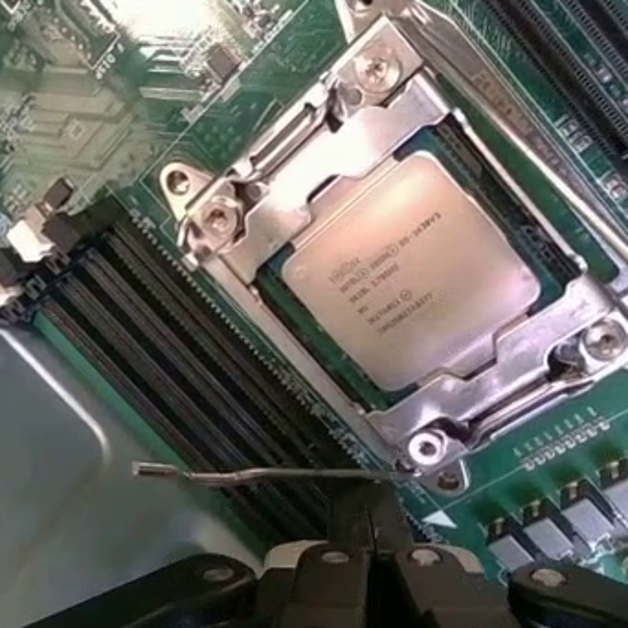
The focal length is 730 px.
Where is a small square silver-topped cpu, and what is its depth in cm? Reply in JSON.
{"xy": [408, 274], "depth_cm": 15.0}
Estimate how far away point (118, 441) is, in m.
0.197
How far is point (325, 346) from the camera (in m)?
0.169
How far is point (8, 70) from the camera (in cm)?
16.6
